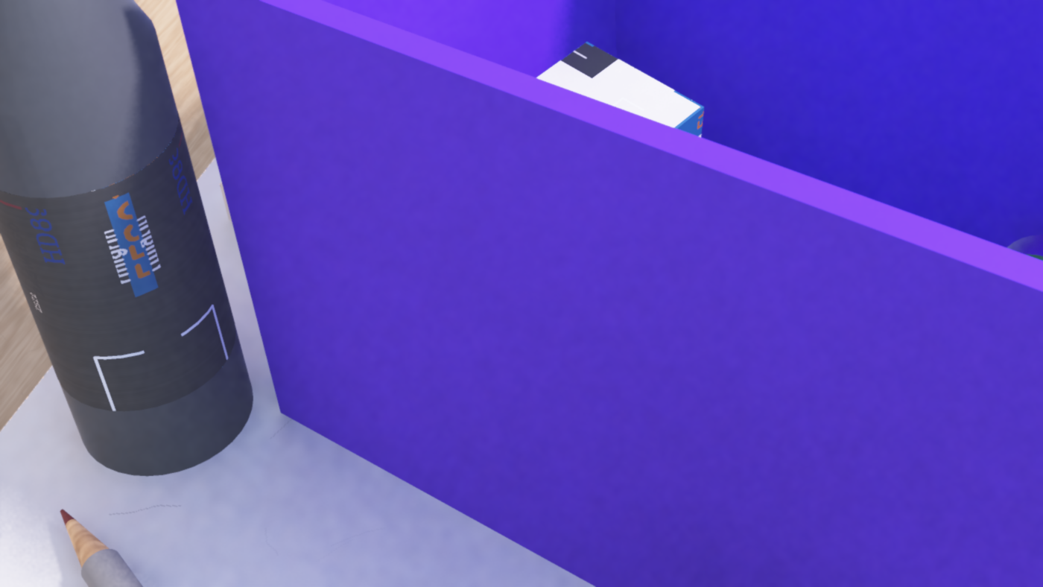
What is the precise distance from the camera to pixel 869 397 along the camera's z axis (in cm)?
41.0

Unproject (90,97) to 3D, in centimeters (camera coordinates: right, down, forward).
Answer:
(-14.7, -6.7, 50.2)

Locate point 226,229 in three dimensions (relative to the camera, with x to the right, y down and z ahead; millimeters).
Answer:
(-149, -32, 742)

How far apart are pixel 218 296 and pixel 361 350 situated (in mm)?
71

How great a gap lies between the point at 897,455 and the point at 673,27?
347 millimetres

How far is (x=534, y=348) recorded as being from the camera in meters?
0.497

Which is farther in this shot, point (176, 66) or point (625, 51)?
point (176, 66)

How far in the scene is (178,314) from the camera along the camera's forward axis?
0.576 meters

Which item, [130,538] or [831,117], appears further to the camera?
[831,117]

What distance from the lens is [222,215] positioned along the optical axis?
2.462 ft

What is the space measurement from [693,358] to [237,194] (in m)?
0.202

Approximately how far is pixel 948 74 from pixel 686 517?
0.252m

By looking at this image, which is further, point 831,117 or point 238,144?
point 831,117

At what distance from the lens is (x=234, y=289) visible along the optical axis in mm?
708

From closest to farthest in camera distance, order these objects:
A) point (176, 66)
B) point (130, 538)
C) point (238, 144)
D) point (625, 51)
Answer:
point (238, 144)
point (130, 538)
point (625, 51)
point (176, 66)

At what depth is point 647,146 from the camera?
40.6cm

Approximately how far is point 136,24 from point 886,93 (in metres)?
0.331

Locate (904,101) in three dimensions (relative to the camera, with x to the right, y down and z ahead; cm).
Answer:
(17.1, -8.6, 65.8)

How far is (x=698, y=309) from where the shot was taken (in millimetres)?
433

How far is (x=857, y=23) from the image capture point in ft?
2.126

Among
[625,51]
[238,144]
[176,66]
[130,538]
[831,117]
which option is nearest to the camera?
[238,144]

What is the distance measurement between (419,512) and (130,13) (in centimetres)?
22.5

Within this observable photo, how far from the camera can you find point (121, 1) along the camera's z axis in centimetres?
51.3
